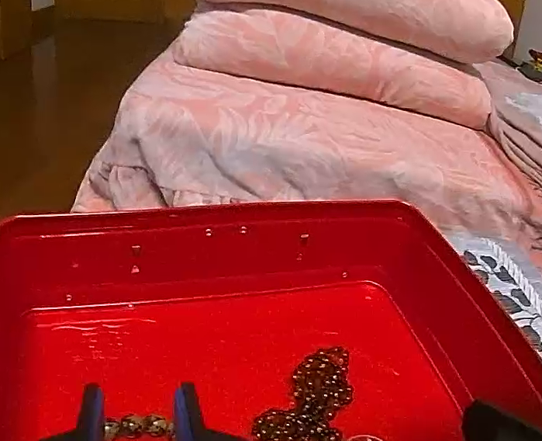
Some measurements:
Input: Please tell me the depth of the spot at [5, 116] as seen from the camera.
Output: ~64.0 in
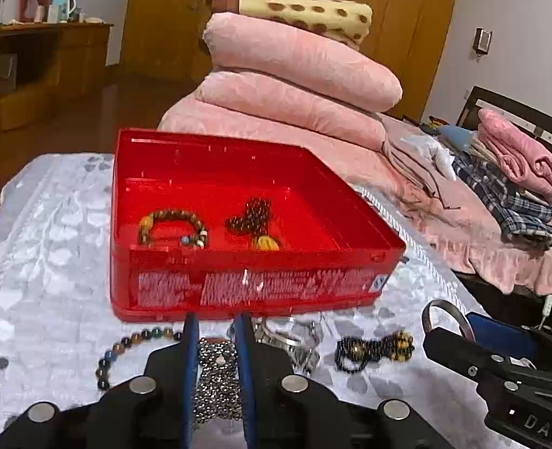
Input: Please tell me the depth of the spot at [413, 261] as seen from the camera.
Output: ~16.4 in
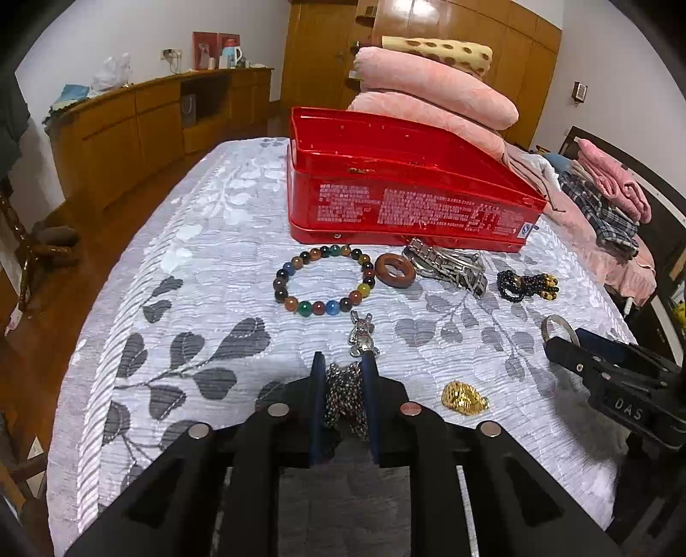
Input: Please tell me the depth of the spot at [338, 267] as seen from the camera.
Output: ~7.0 in
